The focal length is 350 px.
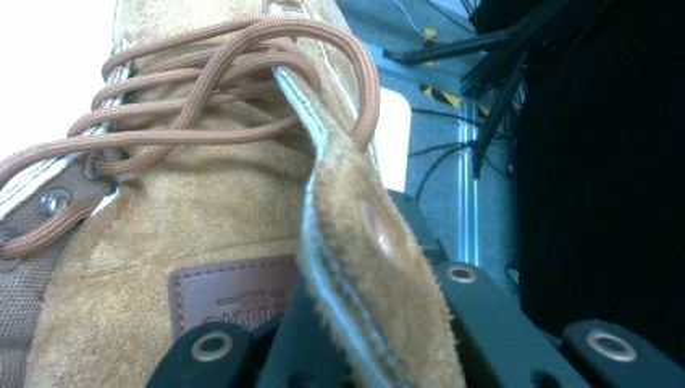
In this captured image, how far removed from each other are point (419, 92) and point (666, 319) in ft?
3.26

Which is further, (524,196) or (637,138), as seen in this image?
(524,196)

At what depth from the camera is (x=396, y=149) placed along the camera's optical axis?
45.3 centimetres

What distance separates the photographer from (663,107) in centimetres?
83.4

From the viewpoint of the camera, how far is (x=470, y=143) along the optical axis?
54.06 inches

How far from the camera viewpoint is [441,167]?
130.9 cm

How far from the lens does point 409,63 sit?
4.493 ft

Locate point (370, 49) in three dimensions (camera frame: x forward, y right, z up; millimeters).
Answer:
(1358, 113, 561)

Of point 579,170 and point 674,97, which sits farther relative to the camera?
point 579,170

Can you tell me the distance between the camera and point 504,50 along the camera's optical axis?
122.2 centimetres

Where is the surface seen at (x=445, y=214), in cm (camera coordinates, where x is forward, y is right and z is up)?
(125.8, 37.0, -7.1)

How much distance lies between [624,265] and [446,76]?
0.92 m

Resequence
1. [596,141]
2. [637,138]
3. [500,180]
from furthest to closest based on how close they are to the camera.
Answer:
1. [500,180]
2. [596,141]
3. [637,138]

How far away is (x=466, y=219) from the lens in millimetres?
1282

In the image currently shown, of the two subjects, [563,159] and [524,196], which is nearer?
[563,159]

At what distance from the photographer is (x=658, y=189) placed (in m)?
0.83

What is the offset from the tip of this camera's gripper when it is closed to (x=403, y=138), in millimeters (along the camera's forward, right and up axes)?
(350, 72, 80)

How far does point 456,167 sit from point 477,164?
86 mm

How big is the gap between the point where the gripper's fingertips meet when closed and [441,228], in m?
1.18

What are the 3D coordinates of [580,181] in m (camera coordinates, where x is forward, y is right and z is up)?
(1.041, 0.713, 0.037)

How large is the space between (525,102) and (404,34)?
555 millimetres

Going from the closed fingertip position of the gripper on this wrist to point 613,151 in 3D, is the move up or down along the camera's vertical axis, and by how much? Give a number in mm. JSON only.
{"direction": "up", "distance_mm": 124}

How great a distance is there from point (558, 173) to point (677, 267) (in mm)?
424

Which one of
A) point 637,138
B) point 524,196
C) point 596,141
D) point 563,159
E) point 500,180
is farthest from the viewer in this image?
point 500,180

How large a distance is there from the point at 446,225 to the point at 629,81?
65.0cm

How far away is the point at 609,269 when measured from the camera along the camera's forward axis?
0.92m
